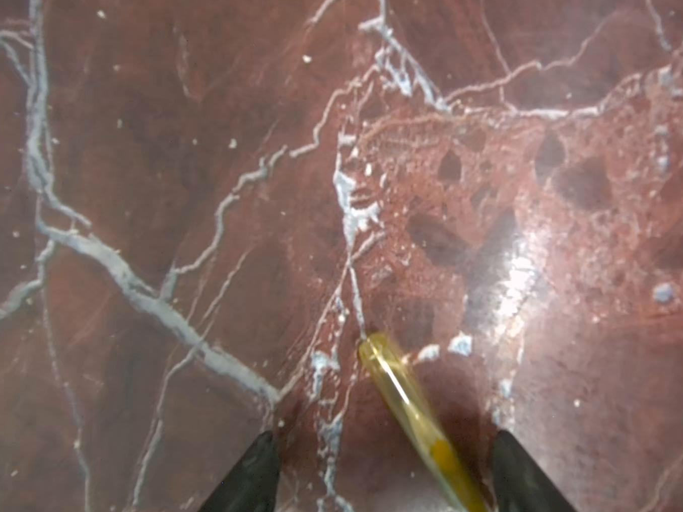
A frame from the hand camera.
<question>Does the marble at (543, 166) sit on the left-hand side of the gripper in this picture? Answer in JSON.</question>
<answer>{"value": false}</answer>
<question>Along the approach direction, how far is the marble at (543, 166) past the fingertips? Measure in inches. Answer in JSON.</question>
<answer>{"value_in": 1.3}</answer>
